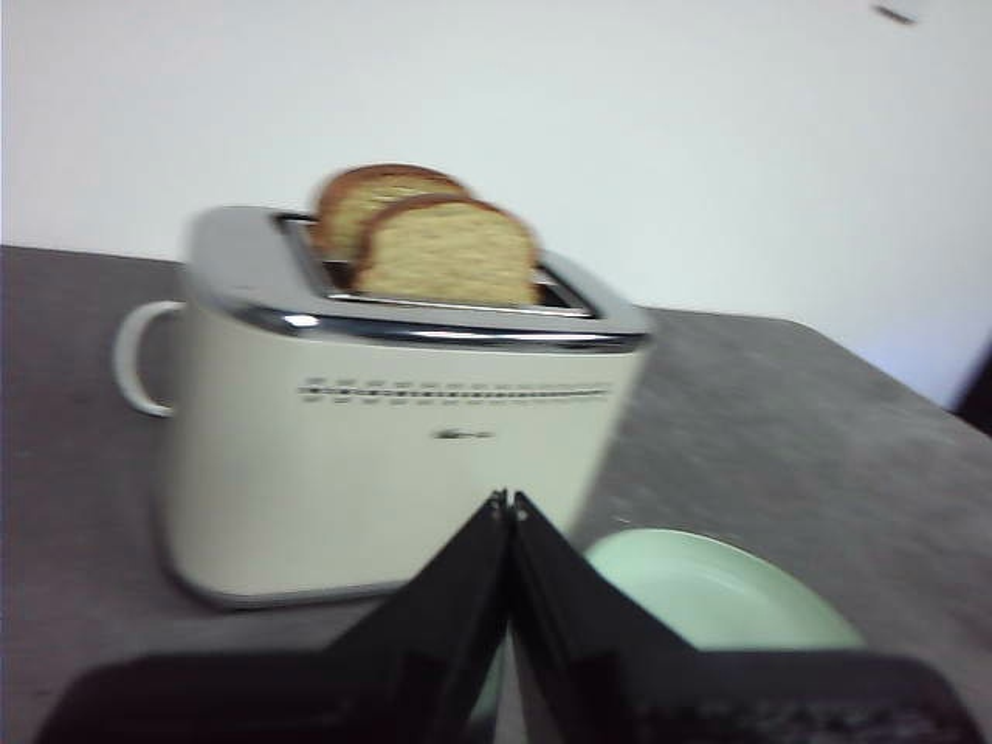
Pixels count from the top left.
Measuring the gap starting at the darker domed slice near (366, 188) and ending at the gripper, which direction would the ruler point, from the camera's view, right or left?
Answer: right
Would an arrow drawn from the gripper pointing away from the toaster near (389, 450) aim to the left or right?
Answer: right
